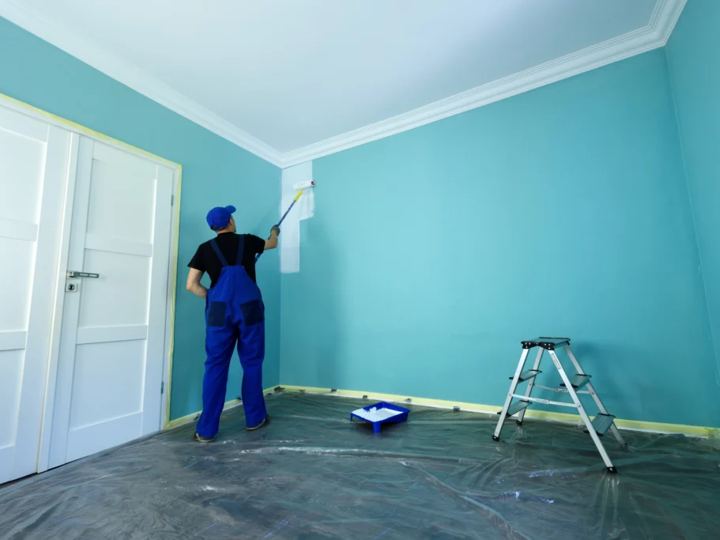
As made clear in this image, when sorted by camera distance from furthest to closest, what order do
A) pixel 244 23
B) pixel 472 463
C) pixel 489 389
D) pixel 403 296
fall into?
pixel 403 296 > pixel 489 389 > pixel 244 23 > pixel 472 463

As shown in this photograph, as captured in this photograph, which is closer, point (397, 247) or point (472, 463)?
point (472, 463)

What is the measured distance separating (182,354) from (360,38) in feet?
8.48

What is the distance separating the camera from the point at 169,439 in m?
2.24

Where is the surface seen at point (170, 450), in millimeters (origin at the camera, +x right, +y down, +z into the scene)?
(-1124, 1074, 2071)

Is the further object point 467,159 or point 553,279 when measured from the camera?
point 467,159

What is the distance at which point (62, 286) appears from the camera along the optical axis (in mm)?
2035

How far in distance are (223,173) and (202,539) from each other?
107 inches

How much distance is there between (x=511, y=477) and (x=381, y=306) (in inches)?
67.3

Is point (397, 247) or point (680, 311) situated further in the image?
point (397, 247)

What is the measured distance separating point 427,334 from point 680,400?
5.31 ft

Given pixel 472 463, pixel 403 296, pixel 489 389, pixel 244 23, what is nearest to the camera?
pixel 472 463

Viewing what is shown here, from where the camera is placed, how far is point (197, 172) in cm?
289

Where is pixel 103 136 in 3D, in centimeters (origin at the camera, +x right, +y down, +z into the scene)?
(-167, -87, 228)

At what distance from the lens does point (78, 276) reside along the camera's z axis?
2105 mm

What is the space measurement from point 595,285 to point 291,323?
268 centimetres

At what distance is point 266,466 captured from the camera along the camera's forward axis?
179 cm

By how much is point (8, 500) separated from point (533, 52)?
153 inches

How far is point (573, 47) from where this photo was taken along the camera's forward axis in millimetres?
2308

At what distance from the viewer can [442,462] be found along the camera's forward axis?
174 centimetres

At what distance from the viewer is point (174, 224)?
2.65m

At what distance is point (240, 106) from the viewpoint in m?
2.93

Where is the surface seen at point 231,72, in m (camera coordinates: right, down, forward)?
(-0.94, -1.45, 2.53)
